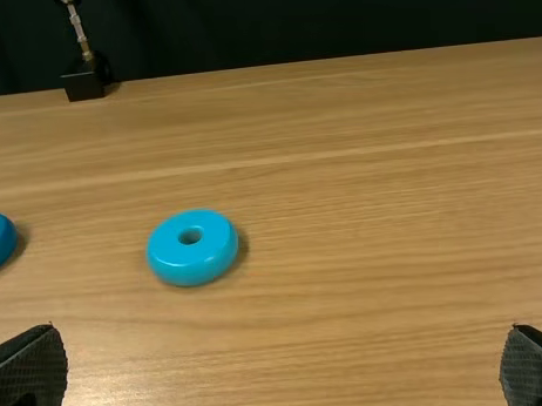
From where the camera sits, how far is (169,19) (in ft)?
2.177

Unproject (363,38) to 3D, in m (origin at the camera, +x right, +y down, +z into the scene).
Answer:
(0.139, -0.248, 0.672)

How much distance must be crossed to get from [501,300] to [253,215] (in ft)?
0.595

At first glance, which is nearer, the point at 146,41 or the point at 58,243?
the point at 58,243

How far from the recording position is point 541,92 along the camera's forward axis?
1.519ft

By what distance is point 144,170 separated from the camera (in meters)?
0.427

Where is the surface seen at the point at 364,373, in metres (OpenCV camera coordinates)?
(0.050, 0.091, 0.244)

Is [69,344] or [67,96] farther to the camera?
[67,96]

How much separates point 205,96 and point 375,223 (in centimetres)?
29.5

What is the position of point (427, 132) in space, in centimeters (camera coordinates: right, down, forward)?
(14.8, -6.7, 42.5)

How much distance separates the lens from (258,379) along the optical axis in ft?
0.817

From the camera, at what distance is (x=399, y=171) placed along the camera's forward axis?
381mm

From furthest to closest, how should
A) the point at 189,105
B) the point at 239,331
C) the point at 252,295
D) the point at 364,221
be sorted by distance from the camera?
the point at 189,105 > the point at 364,221 > the point at 252,295 > the point at 239,331

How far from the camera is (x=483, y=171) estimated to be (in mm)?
368

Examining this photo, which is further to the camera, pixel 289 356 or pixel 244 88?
pixel 244 88

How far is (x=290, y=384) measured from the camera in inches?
9.64

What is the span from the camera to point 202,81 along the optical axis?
1.900 ft

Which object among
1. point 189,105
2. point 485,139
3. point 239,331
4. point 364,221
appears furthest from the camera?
point 189,105

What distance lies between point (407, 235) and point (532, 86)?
0.281m

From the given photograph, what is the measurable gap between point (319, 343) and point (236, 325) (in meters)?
0.052

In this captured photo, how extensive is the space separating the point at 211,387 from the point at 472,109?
0.365m

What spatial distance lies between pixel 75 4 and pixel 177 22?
6.02 inches

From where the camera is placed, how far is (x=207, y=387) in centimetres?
24.9
